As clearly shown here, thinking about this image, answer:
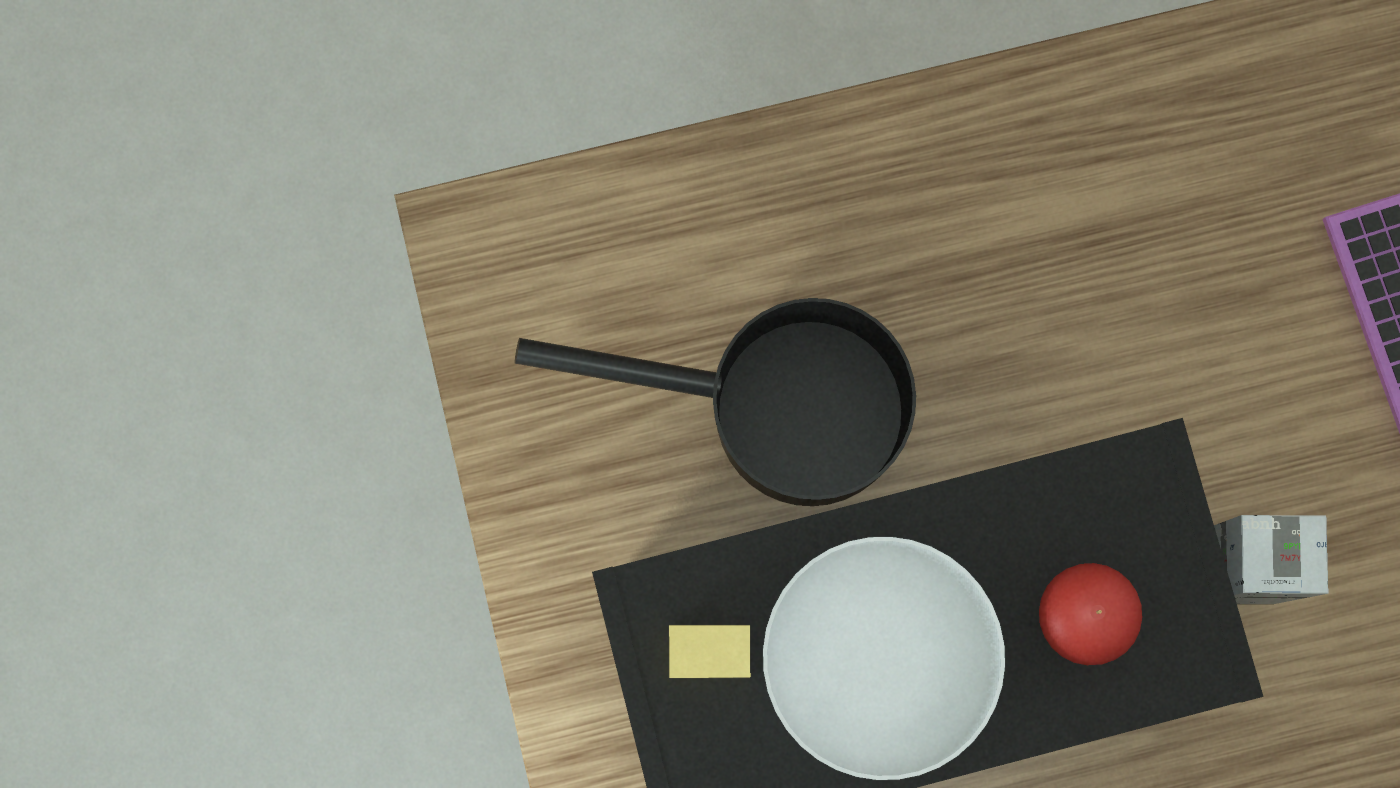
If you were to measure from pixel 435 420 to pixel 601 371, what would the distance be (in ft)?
2.53

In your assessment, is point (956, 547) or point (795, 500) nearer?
point (956, 547)

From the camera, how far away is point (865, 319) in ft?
6.61

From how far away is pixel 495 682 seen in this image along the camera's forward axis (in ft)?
8.79

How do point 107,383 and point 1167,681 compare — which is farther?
point 107,383

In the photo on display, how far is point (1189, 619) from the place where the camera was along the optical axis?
1.82m

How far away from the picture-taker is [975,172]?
83.24 inches

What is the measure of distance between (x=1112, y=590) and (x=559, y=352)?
50.7 cm

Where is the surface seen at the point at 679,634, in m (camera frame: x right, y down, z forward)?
(-0.015, 0.181, 1.797)

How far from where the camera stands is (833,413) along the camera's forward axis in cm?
208.3

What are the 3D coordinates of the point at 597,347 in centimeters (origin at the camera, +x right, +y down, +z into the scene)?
(-9.0, -4.1, 209.6)

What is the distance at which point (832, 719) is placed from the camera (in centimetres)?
179.7

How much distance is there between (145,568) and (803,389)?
37.94 inches

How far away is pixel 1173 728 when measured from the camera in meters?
2.05

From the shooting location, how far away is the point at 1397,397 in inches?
81.55

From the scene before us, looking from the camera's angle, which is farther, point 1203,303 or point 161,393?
point 161,393

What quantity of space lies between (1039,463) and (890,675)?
7.85 inches
